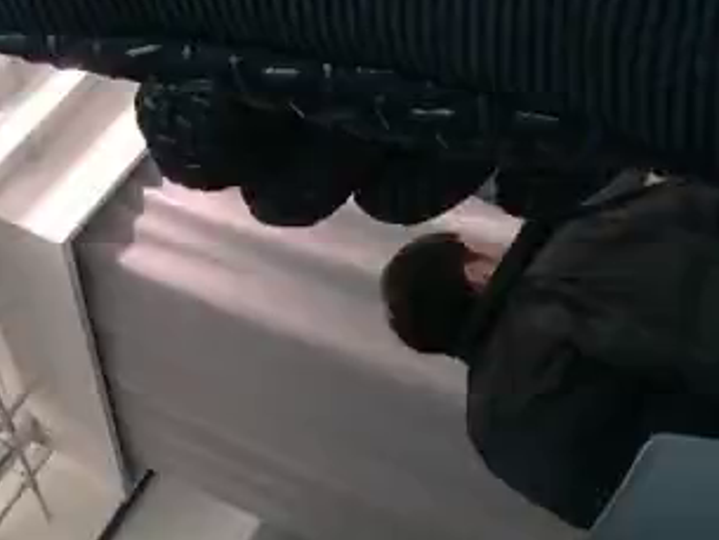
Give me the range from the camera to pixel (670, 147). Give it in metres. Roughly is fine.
0.07 m
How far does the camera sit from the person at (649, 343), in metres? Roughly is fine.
0.96 m
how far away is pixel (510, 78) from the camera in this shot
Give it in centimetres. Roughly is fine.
7 cm
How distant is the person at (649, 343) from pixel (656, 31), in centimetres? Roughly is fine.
94 cm
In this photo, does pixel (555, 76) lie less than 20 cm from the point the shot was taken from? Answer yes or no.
yes
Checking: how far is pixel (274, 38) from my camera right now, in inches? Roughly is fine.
3 in
